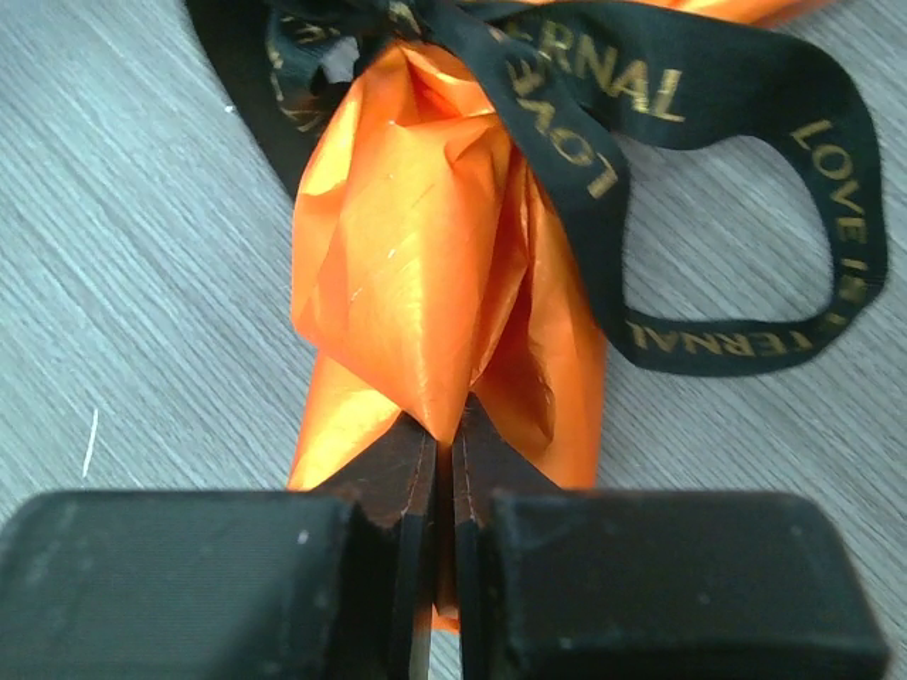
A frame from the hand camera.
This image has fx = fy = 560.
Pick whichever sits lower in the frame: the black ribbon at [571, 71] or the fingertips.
In the frame, the fingertips appear lower than the black ribbon at [571, 71].
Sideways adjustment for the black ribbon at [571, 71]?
Estimate: 2.9 centimeters right.
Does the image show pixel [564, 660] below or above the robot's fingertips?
Pixel [564, 660] appears below the robot's fingertips in the image.
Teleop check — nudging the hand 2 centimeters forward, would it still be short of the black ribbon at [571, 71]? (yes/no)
Yes.
